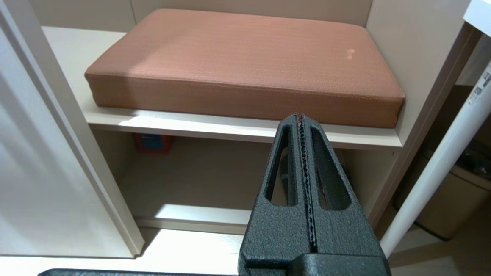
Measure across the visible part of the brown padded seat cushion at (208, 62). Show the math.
Actual size ≈ 66.0 cm
Edge pixels: (102, 55), (393, 76)
Size in the image = √((393 - 102)² + (76 - 55)²) = 292 px
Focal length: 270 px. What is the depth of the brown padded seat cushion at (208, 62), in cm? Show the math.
Distance from the camera = focal length × actual size / size in the image = 270 × 66.0 / 292 = 61.0 cm
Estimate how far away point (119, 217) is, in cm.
65.8
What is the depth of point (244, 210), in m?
0.846
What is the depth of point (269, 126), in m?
0.602
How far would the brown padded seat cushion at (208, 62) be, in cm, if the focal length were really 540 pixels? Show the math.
Distance from the camera = focal length × actual size / size in the image = 540 × 66.0 / 292 = 122.1 cm
